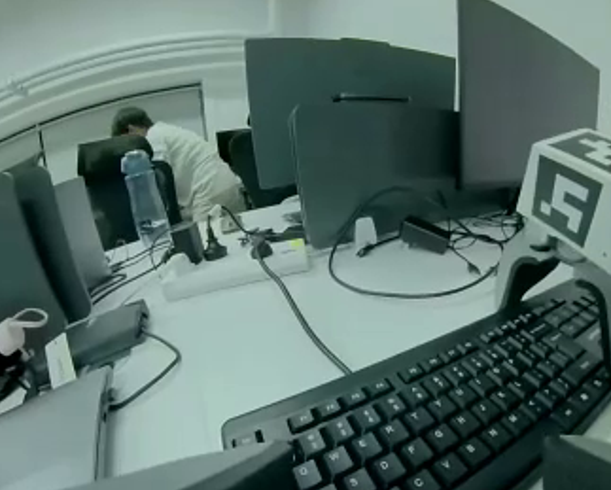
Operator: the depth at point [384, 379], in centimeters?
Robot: 19.0
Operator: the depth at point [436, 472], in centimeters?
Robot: 11.4
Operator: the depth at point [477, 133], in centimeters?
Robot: 44.0
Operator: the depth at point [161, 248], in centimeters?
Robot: 76.2
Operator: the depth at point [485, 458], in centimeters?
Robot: 11.0
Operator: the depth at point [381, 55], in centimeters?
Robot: 65.2
